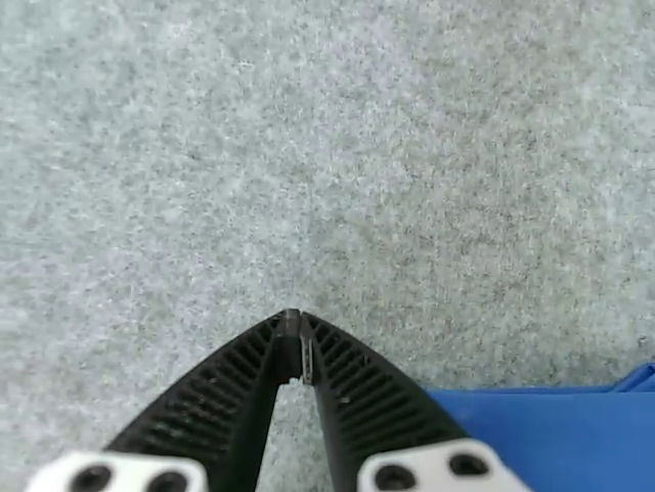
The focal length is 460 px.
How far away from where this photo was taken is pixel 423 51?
0.559 feet

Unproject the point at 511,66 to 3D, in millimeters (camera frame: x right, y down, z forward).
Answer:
(73, -66, 176)

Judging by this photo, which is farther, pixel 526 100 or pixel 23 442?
pixel 526 100

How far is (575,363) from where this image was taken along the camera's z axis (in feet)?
0.566

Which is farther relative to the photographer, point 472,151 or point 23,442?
point 472,151

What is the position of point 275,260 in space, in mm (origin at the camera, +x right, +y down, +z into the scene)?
(-14, 6, 157)

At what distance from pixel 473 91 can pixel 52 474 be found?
16.8 centimetres

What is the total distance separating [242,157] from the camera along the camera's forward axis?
15.7cm

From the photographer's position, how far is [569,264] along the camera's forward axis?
0.175 meters

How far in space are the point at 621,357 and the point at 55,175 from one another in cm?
20.9

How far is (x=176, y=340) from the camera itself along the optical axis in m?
0.150

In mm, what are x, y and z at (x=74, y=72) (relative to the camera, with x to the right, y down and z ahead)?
(-78, -54, 151)

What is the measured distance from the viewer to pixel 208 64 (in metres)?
0.157

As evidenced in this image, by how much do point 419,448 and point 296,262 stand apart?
0.285 feet

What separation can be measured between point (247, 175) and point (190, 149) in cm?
2.0

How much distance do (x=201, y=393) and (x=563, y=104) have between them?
16.6 centimetres

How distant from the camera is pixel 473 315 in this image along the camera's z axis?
0.167 m

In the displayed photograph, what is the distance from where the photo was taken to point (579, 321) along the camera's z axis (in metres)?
0.174

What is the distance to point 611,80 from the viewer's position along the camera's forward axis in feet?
0.599

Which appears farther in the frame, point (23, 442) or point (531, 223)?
point (531, 223)

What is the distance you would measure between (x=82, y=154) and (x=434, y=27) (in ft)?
0.427
